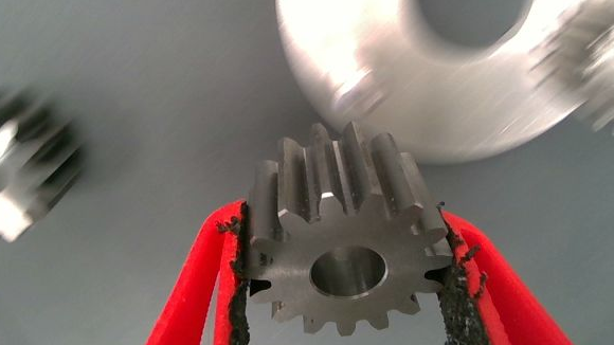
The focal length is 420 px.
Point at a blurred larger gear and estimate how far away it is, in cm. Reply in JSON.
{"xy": [12, 169], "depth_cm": 14.2}
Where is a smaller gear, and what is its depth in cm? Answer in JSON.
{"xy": [347, 257], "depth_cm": 9.0}
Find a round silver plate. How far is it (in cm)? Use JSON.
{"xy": [366, 43], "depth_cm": 15.5}
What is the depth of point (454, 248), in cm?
8.0
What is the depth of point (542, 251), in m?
0.205
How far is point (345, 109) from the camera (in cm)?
16.7
